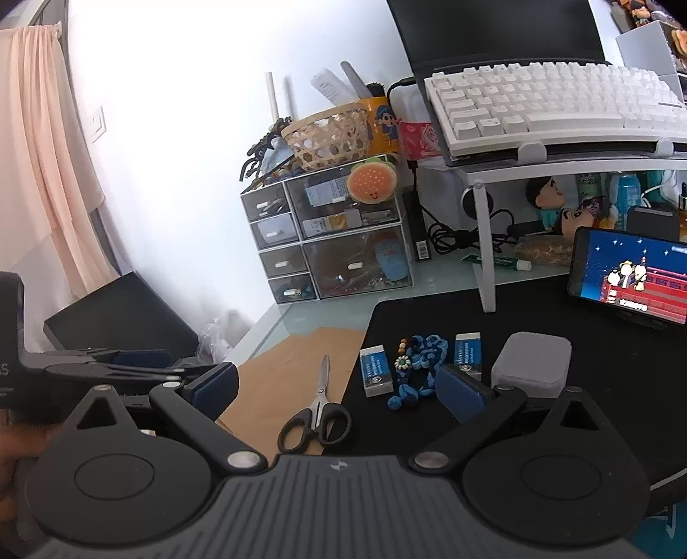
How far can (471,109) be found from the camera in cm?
25.6

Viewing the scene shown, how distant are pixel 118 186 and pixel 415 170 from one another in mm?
776

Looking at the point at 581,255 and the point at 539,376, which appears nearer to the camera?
the point at 539,376

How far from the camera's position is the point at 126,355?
0.734ft

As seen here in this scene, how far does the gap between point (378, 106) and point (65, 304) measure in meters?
0.893

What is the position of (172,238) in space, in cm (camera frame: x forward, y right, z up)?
(72.1, -42.1, 13.0)

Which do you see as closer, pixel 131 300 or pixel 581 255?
pixel 581 255

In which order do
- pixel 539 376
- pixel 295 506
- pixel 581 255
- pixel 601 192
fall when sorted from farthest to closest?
pixel 601 192
pixel 581 255
pixel 539 376
pixel 295 506

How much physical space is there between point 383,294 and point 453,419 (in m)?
0.255

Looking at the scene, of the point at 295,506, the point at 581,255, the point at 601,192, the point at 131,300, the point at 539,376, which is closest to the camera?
the point at 295,506

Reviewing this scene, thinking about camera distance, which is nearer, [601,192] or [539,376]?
[539,376]

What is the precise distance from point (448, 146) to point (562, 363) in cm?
22.2

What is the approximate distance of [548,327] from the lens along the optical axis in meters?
0.265

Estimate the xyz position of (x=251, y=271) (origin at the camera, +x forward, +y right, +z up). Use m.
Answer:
(0.697, -0.195, 0.041)

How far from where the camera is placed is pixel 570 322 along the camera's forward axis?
257 mm

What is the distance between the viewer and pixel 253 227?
470 millimetres

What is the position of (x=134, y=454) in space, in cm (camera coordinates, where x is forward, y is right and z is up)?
(4.8, -4.2, -3.3)

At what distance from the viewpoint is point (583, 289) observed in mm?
261

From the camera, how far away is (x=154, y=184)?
0.667 m

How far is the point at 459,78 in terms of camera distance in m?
0.284

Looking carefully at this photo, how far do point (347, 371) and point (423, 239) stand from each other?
286 millimetres

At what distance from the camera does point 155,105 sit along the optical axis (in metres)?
0.570

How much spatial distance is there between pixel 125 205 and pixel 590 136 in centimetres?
97.9
